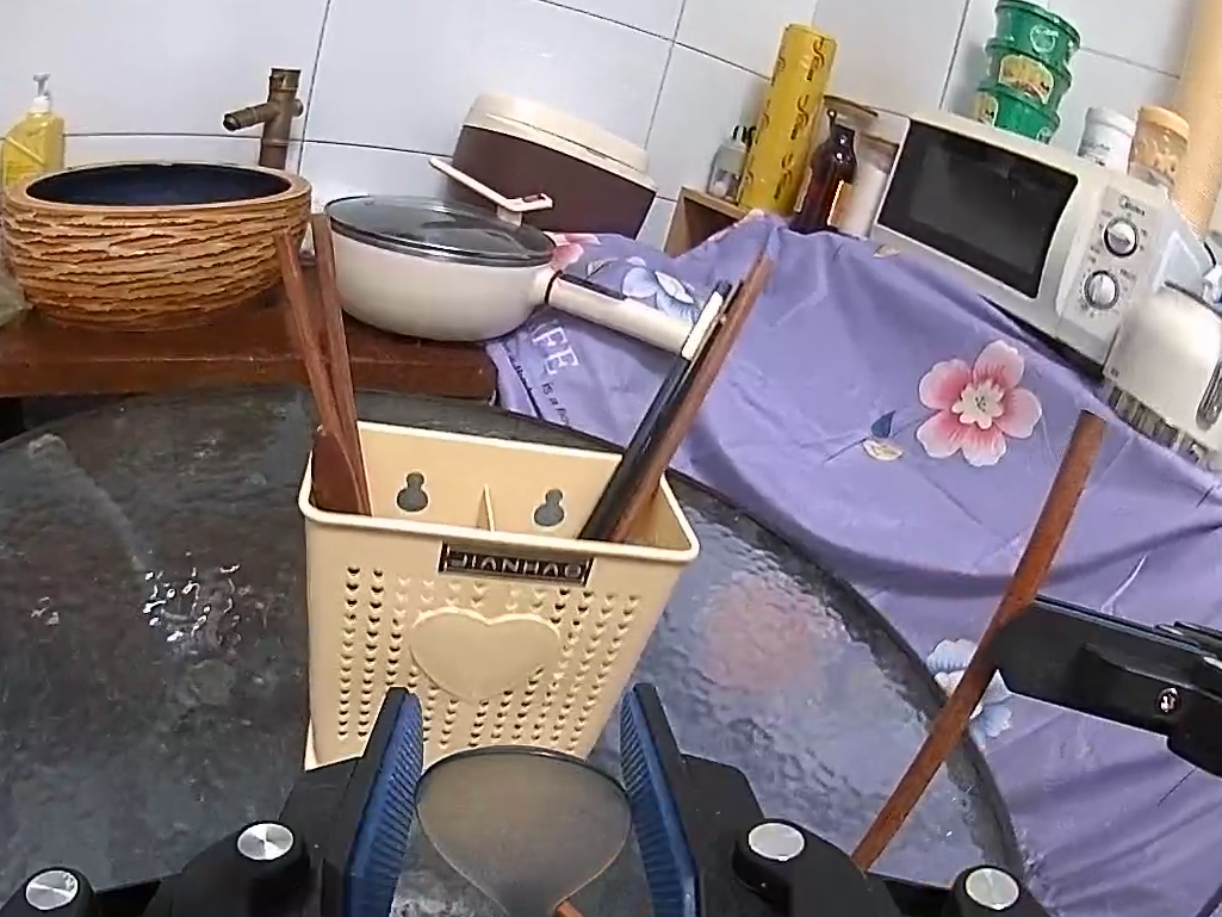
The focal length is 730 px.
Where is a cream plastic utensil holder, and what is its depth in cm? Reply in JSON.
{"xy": [464, 594], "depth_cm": 25.6}
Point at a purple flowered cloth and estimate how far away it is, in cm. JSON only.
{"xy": [881, 416], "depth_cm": 82.7}
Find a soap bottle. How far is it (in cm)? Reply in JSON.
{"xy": [33, 147], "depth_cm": 75.2}
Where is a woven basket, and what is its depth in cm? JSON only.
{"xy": [93, 265], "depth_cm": 60.7}
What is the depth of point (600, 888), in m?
0.30
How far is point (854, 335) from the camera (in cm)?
89.7
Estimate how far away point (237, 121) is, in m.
0.81
